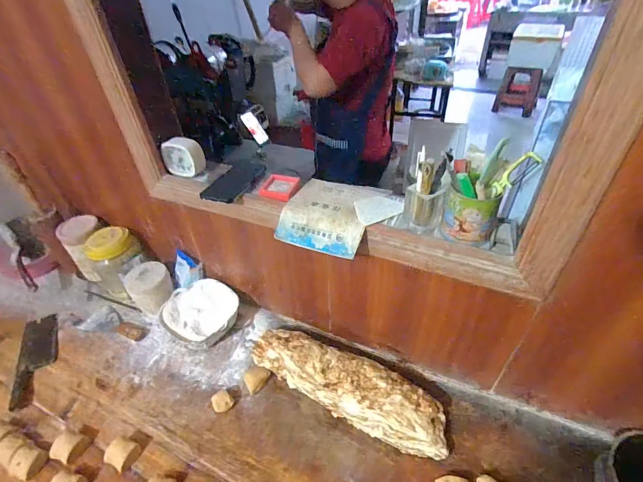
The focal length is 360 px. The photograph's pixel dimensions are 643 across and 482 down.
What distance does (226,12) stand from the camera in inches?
71.09

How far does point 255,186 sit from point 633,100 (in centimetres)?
60.5

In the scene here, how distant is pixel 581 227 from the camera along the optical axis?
1.580ft

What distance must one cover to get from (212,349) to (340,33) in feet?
3.568

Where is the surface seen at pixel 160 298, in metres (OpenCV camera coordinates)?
(-0.454, 0.163, 1.007)

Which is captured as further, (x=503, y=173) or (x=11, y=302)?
(x=11, y=302)

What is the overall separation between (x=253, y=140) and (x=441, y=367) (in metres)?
1.181

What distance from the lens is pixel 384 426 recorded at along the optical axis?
0.727 m

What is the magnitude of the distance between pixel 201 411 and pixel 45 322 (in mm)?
566

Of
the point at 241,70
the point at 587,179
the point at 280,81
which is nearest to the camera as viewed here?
the point at 587,179

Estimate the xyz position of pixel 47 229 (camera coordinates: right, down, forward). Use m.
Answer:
(-0.816, -0.033, 1.062)

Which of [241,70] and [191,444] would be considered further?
[241,70]

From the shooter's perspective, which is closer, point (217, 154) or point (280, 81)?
point (217, 154)

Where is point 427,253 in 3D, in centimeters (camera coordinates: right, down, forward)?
(18.7, 2.3, 63.0)

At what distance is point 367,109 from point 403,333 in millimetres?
871

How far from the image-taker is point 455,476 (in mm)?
657

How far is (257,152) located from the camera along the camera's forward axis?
156.3 centimetres

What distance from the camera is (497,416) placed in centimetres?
76.5

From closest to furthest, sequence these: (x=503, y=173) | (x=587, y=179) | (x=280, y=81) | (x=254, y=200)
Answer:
(x=587, y=179) → (x=503, y=173) → (x=254, y=200) → (x=280, y=81)

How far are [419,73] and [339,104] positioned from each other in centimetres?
115.6

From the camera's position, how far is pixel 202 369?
89.3 centimetres

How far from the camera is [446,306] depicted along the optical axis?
724 millimetres

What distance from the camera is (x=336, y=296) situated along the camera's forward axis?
0.857 m
